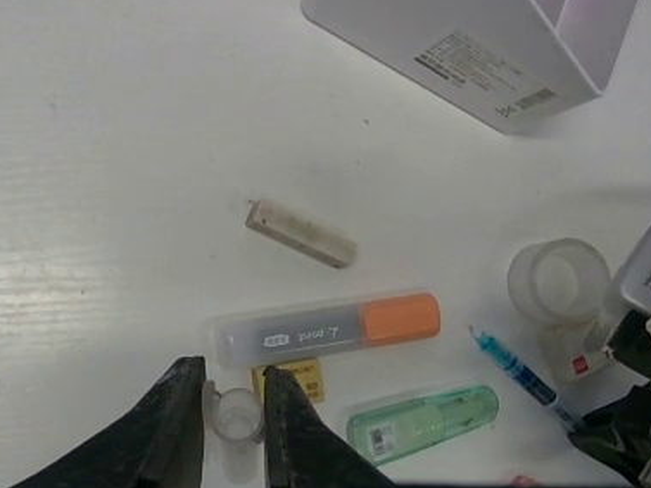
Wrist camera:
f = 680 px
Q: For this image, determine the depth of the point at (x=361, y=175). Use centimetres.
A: 36.5 centimetres
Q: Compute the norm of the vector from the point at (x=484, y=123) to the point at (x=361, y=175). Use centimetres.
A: 8.2 centimetres
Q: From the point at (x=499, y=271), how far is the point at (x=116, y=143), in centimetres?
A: 21.6 centimetres
